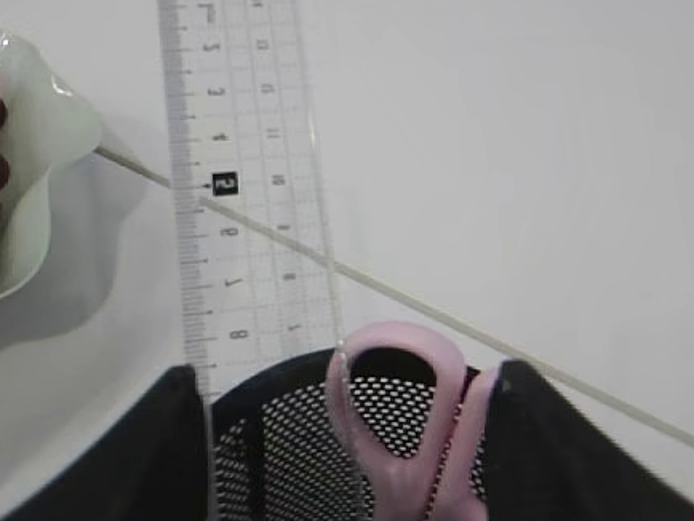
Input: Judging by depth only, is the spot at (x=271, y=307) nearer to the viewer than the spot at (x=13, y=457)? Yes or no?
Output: yes
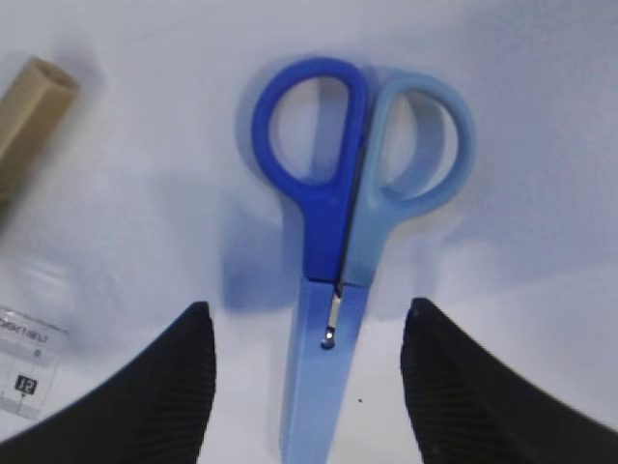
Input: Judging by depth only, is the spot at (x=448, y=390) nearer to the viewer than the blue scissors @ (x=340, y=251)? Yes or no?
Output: yes
